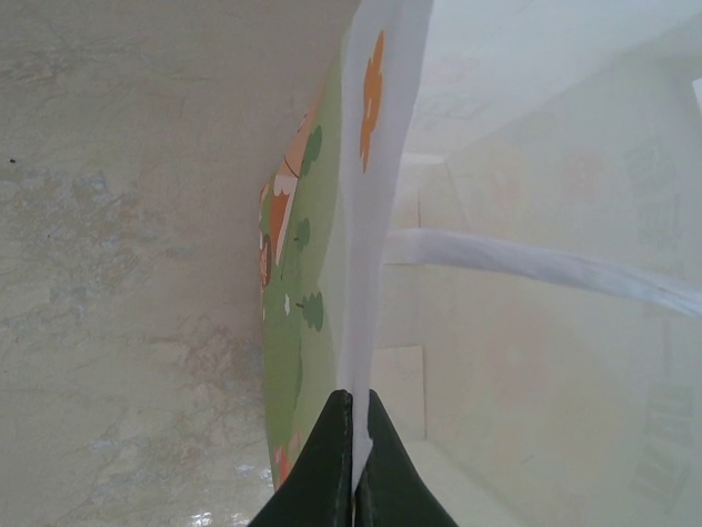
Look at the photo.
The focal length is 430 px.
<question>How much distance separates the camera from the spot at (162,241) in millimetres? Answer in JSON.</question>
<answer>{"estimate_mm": 314}</answer>
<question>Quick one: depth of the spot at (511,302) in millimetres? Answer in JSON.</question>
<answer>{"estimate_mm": 229}</answer>
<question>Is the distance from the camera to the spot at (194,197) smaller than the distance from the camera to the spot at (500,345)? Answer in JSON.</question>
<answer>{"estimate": false}</answer>
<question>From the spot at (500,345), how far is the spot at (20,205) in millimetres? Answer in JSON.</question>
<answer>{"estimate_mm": 332}</answer>
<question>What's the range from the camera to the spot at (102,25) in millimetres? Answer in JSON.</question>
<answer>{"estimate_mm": 318}</answer>
